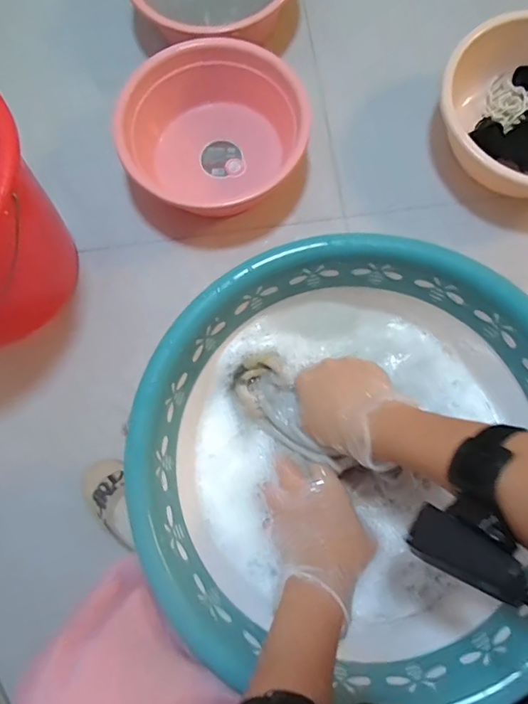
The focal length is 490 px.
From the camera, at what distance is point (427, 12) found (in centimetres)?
164.3

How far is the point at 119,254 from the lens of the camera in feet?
2.889

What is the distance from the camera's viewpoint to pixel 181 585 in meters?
0.375

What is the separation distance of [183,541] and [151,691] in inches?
4.56

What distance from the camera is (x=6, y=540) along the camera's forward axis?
84.0cm

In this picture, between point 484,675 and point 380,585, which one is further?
point 380,585

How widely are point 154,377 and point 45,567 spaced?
626 millimetres

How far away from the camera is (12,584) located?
830 mm

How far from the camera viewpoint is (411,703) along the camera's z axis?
34.6cm

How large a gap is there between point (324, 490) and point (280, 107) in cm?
67.5

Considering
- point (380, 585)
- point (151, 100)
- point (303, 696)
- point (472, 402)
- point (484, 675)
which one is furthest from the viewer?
point (151, 100)

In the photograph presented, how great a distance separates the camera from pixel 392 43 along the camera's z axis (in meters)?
1.727

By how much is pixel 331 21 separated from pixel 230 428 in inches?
71.21

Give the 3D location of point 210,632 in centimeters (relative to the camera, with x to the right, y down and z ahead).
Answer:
(-3.9, 20.8, 36.5)

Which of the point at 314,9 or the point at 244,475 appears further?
the point at 314,9

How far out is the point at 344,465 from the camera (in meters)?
0.459

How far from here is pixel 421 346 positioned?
1.586 feet

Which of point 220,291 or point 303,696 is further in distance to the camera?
point 220,291

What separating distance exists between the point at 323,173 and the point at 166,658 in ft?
2.562

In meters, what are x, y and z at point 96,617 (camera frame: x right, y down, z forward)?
(-0.113, 0.180, 0.334)

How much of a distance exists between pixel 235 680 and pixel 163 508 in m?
0.133

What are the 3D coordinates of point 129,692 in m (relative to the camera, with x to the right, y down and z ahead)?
(-0.082, 0.206, 0.299)

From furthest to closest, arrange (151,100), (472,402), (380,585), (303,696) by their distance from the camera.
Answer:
1. (151,100)
2. (472,402)
3. (380,585)
4. (303,696)
